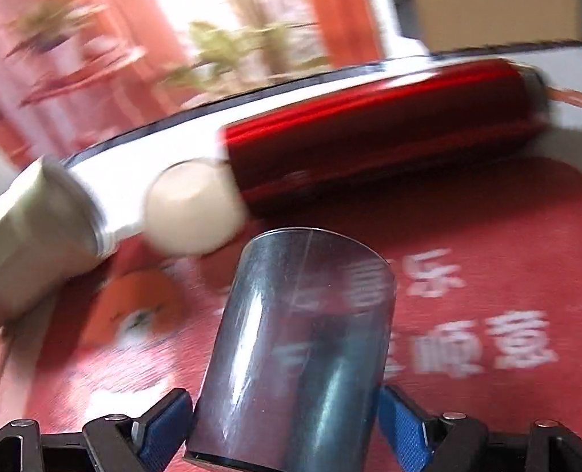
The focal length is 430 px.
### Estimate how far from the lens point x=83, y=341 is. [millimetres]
Measured from the camera, point x=83, y=341 is 251 millimetres away.

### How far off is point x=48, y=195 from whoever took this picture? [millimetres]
Along the camera's viewing axis, point x=48, y=195 is 237 millimetres out.

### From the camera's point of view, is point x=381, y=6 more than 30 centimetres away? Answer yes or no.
yes

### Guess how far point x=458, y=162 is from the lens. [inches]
The camera sees point x=458, y=162 at a depth of 9.3 inches.

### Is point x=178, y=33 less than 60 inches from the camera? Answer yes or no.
yes

